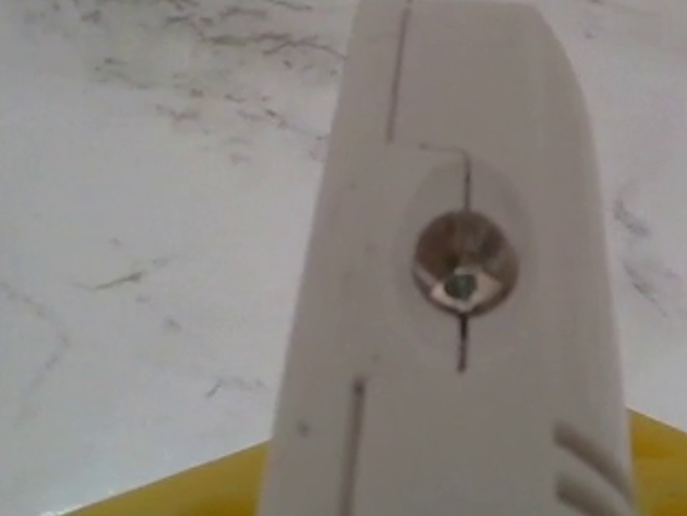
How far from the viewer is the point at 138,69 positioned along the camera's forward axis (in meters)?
0.22

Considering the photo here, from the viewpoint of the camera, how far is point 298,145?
9.21 inches

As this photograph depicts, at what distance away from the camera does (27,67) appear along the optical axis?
0.22 metres

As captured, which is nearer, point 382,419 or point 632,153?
point 382,419

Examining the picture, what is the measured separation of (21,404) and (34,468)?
0.061ft

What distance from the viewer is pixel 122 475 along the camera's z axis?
253 millimetres

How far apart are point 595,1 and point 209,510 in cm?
20.5

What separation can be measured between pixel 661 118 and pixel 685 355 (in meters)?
0.08

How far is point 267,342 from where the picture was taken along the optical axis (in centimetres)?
24.9

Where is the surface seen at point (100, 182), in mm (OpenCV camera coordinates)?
(-60, -20, 229)

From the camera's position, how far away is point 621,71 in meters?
0.24

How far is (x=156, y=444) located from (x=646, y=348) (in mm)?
150

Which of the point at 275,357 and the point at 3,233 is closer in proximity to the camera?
the point at 3,233

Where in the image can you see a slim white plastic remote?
(455, 384)

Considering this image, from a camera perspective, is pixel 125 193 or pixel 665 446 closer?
pixel 665 446

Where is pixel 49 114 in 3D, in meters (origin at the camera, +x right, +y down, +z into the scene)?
(-0.071, -0.036, 0.221)

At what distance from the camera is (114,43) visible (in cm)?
21.9

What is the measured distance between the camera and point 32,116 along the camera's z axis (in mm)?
221
